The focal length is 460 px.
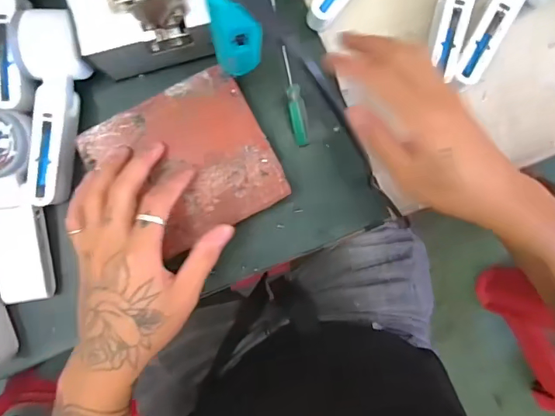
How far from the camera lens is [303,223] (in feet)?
1.45

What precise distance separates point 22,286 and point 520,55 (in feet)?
1.68

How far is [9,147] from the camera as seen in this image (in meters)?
0.38

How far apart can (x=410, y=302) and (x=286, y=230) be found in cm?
25.2

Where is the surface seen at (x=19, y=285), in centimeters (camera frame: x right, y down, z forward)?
(-22.5, 6.6, 40.9)

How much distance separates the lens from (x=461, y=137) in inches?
12.81

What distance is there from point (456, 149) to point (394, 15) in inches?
7.34

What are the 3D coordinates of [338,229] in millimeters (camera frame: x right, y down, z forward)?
(60, 20, 448)

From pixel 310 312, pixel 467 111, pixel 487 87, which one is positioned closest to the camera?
pixel 467 111

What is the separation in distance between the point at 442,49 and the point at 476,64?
0.03m

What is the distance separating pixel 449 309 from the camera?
1.25 m

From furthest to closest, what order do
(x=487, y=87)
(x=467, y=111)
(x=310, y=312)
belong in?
(x=310, y=312), (x=487, y=87), (x=467, y=111)

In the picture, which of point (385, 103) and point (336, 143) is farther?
point (336, 143)

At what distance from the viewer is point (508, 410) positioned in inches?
47.16

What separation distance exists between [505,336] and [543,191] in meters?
0.98

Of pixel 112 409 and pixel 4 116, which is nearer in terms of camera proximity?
pixel 112 409

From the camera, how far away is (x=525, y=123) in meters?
0.45

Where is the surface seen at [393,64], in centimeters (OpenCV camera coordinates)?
(9.0, -11.1, 34.9)

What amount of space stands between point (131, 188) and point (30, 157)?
0.343 ft

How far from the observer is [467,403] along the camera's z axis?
1.23 meters

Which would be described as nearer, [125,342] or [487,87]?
[125,342]

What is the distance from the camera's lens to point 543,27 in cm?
44.2

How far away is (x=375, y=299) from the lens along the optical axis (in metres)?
0.59
